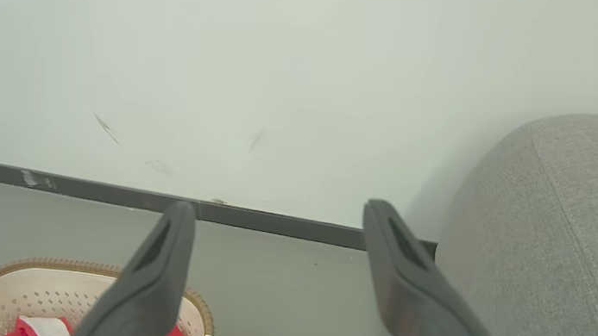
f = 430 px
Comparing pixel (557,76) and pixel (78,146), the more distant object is pixel (78,146).
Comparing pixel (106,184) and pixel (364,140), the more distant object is pixel (106,184).
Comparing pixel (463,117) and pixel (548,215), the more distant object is pixel (463,117).
